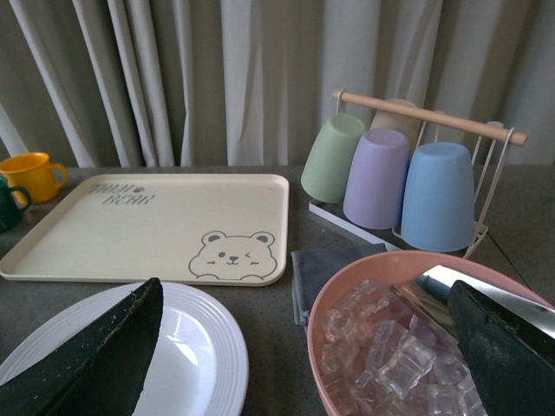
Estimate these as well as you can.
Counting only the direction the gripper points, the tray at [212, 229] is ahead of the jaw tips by 358mm.
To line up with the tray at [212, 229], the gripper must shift left.
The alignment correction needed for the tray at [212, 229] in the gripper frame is 106mm left and 211mm down.
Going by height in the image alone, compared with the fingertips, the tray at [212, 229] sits higher.
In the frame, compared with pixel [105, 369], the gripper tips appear higher.
